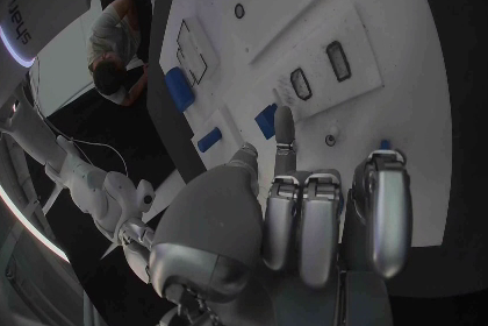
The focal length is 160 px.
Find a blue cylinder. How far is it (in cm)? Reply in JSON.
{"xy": [181, 93], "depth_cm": 23.6}
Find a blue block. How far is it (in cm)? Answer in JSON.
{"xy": [265, 120], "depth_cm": 14.0}
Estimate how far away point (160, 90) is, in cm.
36.3
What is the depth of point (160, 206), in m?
1.28
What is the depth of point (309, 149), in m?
0.16
